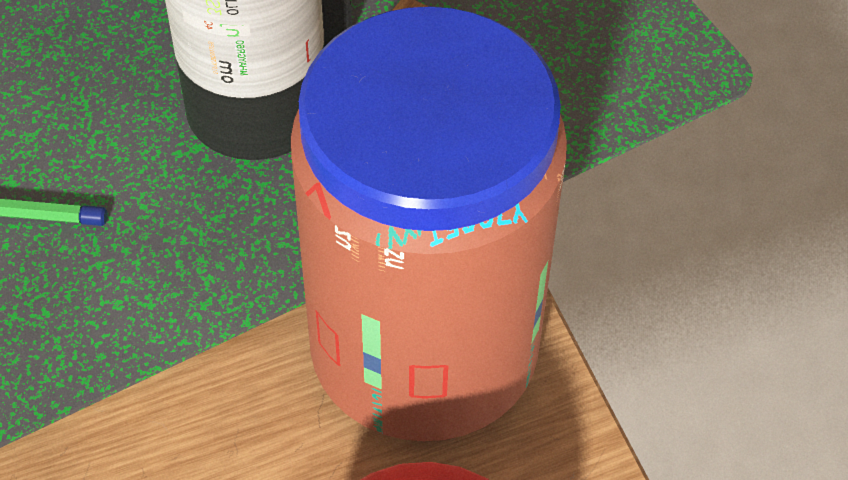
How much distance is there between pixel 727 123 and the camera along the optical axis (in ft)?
5.798

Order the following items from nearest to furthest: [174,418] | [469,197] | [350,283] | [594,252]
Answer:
[469,197] < [350,283] < [174,418] < [594,252]

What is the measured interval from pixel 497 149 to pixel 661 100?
21.9 centimetres

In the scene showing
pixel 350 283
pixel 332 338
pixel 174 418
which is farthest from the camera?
pixel 174 418

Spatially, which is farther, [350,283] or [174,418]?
[174,418]

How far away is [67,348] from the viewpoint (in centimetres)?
58.8

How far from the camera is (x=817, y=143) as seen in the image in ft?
5.748

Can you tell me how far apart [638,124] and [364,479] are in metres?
0.227

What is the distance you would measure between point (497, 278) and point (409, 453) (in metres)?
0.111

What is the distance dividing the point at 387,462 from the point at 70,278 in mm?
147

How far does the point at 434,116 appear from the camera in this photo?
1.527 ft

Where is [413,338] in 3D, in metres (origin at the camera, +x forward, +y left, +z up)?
(0.502, 0.003, -0.032)

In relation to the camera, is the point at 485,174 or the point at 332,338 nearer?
the point at 485,174

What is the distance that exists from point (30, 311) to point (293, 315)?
101mm

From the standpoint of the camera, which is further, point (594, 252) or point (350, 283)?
point (594, 252)

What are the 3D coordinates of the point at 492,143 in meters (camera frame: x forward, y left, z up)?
(0.460, -0.020, 0.029)

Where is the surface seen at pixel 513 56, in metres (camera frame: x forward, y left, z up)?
(0.479, -0.028, 0.057)

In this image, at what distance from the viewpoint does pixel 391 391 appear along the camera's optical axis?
534mm

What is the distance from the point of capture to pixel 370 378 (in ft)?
1.745

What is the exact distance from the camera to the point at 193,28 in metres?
0.581

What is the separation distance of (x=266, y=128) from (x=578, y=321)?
1.024m

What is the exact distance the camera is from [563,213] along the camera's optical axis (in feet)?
5.554

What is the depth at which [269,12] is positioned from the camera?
571 millimetres
